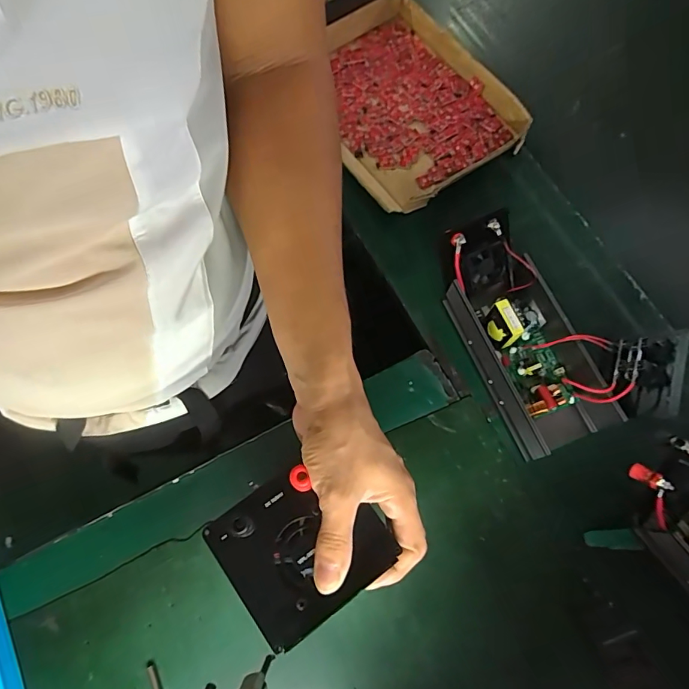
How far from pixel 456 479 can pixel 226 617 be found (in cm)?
29.0

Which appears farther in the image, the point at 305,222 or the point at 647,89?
the point at 647,89

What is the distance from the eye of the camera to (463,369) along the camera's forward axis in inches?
22.08

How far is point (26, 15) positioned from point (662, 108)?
1420mm

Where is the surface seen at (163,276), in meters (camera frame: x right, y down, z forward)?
(-0.115, -0.043, 0.288)

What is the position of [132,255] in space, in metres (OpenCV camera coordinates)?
(-0.126, -0.052, 0.271)

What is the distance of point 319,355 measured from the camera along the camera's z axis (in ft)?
0.94

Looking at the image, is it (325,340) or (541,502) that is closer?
(325,340)

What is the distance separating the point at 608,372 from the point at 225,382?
0.42 m

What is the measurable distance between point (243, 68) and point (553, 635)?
570 mm

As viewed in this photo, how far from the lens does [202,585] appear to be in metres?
0.46

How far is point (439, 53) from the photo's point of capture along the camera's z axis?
73.4 centimetres

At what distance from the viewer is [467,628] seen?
0.45 metres

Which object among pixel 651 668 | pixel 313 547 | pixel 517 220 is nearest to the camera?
pixel 313 547

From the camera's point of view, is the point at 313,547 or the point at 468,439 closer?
the point at 313,547

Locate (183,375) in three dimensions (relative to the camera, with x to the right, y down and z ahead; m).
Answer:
(-0.134, 0.026, 0.372)

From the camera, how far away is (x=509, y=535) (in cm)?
48.7

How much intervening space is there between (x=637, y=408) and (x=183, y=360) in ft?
1.57

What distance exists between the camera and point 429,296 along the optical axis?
1.898 ft

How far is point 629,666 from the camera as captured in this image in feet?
1.44

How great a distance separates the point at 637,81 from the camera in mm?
1223

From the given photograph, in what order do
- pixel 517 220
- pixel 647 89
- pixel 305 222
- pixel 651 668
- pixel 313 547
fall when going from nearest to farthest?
1. pixel 313 547
2. pixel 305 222
3. pixel 651 668
4. pixel 517 220
5. pixel 647 89

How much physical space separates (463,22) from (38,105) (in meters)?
0.82
